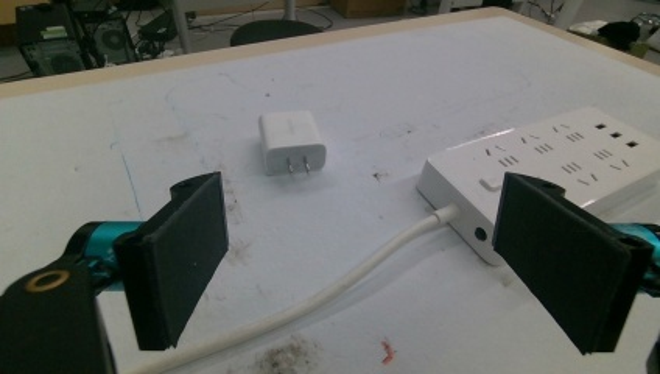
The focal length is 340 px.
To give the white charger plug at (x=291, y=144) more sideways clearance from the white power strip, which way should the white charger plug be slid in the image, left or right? left
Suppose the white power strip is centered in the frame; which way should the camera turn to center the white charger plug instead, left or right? left
